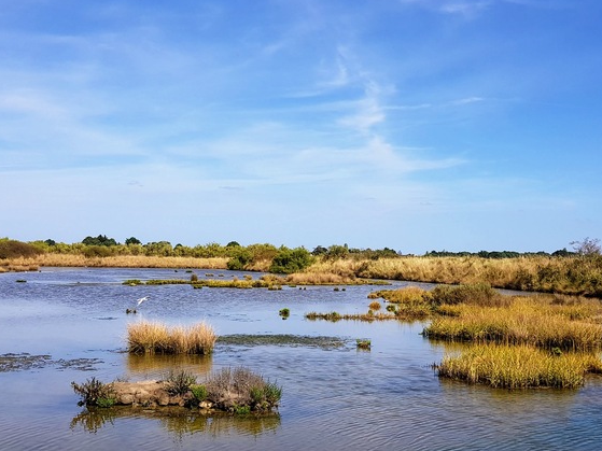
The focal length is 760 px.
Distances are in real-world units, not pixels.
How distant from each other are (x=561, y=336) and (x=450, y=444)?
12547 mm

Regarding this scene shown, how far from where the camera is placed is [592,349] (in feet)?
76.5

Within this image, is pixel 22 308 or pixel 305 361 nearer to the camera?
pixel 305 361

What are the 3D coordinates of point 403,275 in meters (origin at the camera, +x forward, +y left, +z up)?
(79.09, -10.76, -5.21)

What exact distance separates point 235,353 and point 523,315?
1154 cm

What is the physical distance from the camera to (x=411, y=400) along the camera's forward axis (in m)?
16.0

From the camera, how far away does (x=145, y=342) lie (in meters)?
22.5

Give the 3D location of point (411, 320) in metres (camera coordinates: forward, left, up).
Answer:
(34.13, -5.04, -4.30)

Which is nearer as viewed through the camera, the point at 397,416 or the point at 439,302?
the point at 397,416

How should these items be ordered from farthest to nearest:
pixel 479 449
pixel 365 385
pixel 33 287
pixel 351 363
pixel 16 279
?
1. pixel 16 279
2. pixel 33 287
3. pixel 351 363
4. pixel 365 385
5. pixel 479 449

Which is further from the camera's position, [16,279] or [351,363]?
[16,279]

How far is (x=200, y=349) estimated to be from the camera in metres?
22.5

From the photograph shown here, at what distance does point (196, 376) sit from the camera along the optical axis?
17613 millimetres

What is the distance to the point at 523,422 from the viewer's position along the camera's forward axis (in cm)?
1405

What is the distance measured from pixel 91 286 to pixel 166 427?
47014mm

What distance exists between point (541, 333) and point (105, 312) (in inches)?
846

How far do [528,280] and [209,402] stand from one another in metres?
48.8

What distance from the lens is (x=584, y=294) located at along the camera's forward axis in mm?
49686

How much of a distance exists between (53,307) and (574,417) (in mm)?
31301

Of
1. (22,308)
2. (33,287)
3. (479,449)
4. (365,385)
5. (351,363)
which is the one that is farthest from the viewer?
(33,287)

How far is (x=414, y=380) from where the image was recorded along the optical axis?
18.4 meters

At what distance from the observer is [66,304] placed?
4225cm

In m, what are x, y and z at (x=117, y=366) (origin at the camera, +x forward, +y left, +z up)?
(20.36, 4.85, -3.75)
